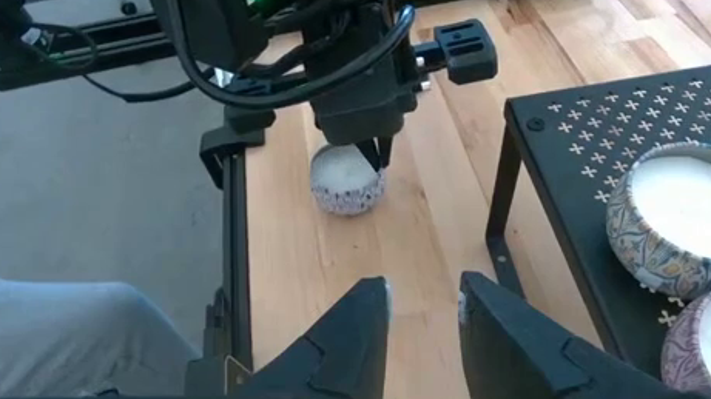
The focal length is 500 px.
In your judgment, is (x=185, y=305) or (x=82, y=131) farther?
(x=82, y=131)

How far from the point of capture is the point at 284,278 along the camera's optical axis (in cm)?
38.6

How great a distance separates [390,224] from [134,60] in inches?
15.86

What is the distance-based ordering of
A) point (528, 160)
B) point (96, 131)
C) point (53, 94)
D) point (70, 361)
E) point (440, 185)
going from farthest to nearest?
point (53, 94), point (96, 131), point (70, 361), point (440, 185), point (528, 160)

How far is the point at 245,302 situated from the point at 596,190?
25.2 cm

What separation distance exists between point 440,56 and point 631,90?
118mm

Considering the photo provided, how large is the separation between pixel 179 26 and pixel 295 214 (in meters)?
0.206

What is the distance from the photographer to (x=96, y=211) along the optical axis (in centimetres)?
144.6

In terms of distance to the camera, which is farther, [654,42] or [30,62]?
[30,62]

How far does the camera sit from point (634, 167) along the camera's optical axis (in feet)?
0.642

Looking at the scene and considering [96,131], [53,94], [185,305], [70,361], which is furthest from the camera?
[53,94]

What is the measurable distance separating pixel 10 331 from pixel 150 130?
3.478ft

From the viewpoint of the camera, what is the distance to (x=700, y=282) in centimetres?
17.3

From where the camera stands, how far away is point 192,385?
0.286 metres

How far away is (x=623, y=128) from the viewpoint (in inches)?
10.00

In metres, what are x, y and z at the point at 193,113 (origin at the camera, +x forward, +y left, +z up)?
(1.655, 0.522, 0.279)

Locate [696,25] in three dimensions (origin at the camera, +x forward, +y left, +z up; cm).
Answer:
(51.1, -36.1, 18.5)

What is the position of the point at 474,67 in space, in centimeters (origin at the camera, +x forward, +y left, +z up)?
(32.0, -7.7, 8.5)

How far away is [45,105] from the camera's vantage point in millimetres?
1796

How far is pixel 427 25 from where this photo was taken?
56.9 centimetres

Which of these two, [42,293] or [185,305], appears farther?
[185,305]

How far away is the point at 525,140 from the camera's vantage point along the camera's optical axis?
0.259 meters

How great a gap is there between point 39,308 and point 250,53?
0.627 metres
